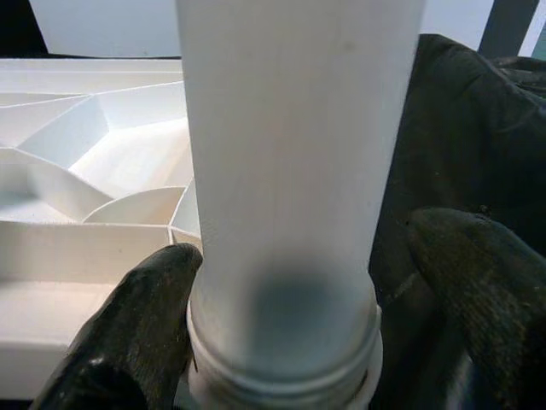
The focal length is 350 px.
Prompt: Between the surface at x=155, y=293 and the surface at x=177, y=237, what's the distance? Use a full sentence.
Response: Measured in 3D, the distance from the surface at x=155, y=293 to the surface at x=177, y=237 is 0.084 metres.

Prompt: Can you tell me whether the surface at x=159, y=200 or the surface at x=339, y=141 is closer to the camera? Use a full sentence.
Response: Of the surface at x=159, y=200 and the surface at x=339, y=141, the camera is closer to the surface at x=339, y=141.

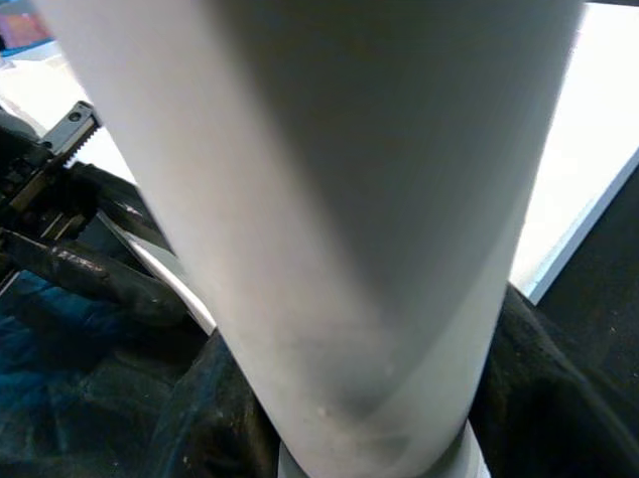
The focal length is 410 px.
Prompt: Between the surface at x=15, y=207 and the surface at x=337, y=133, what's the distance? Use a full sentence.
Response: Measured in 3D, the distance from the surface at x=15, y=207 to the surface at x=337, y=133 is 0.149 metres.

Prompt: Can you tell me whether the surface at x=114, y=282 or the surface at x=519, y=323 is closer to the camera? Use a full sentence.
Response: Of the surface at x=114, y=282 and the surface at x=519, y=323, the camera is closer to the surface at x=519, y=323.

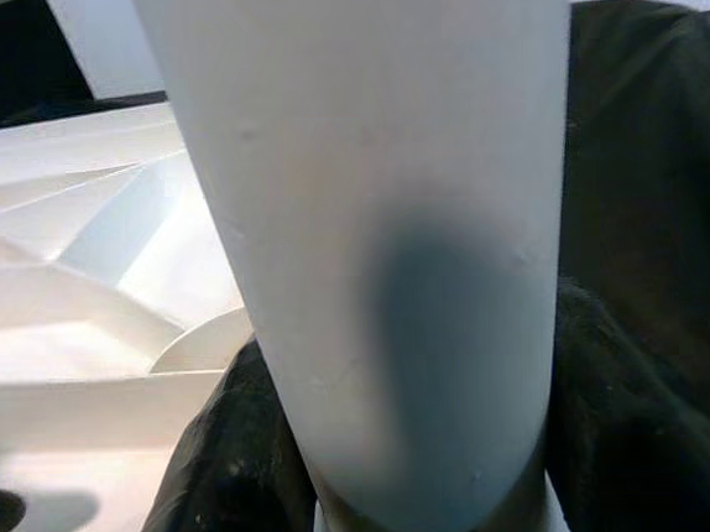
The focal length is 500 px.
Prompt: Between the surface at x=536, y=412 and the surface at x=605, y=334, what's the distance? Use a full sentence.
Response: Measured in 3D, the distance from the surface at x=536, y=412 to the surface at x=605, y=334 is 0.014 metres.

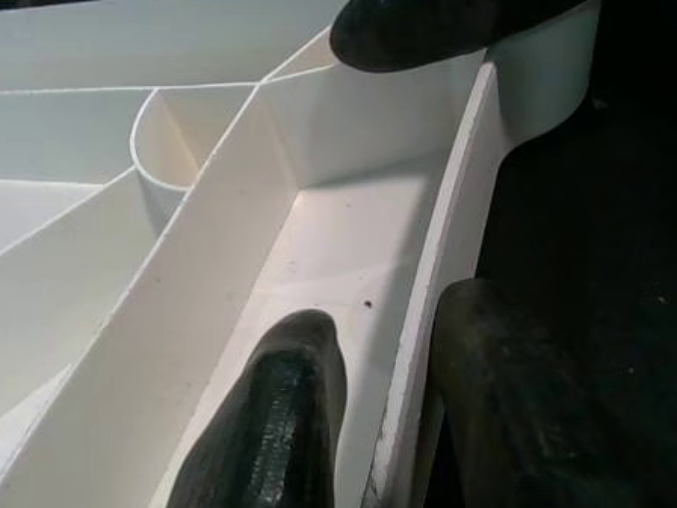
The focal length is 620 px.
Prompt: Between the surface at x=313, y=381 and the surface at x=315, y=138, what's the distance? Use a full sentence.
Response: Measured in 3D, the distance from the surface at x=313, y=381 to the surface at x=315, y=138 is 0.110 metres.

